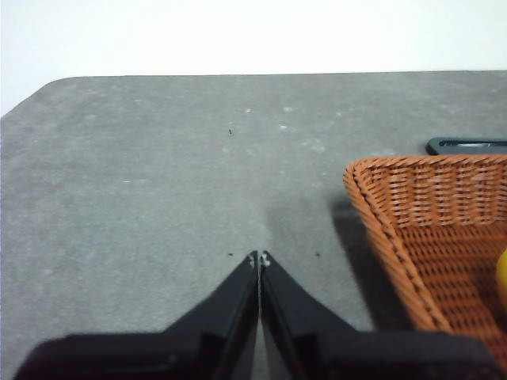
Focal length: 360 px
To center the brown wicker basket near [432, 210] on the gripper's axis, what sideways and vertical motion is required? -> 152 millimeters to the right, 56 millimeters down
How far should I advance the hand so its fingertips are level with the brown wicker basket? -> Approximately 177 millimeters
